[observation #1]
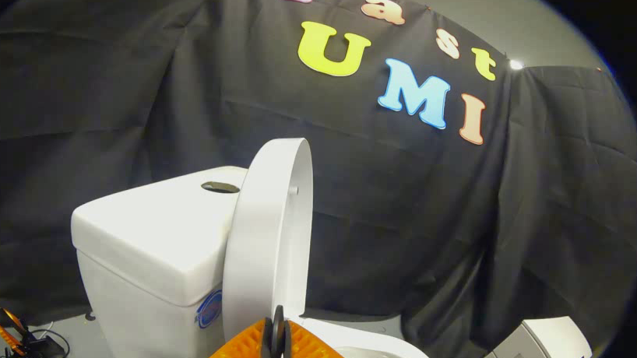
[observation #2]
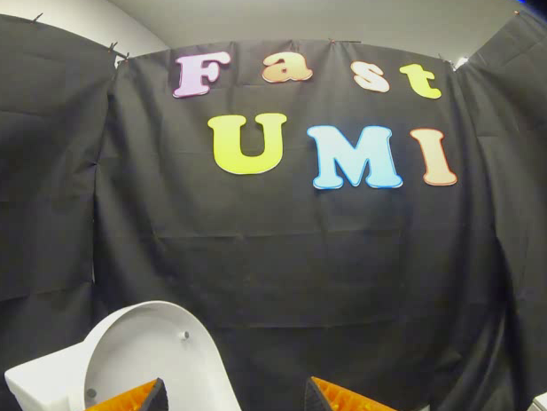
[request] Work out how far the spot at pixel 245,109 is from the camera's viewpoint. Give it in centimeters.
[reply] 120.5
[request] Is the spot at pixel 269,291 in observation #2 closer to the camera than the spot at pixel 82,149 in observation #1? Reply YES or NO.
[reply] NO
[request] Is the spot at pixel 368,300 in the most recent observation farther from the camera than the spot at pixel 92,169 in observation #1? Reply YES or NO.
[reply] YES
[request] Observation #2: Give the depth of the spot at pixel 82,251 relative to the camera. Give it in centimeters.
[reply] 94.8
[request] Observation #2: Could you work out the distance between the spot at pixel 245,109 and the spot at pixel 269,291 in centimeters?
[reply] 88.6
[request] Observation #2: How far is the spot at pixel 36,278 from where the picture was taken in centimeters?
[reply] 72.1
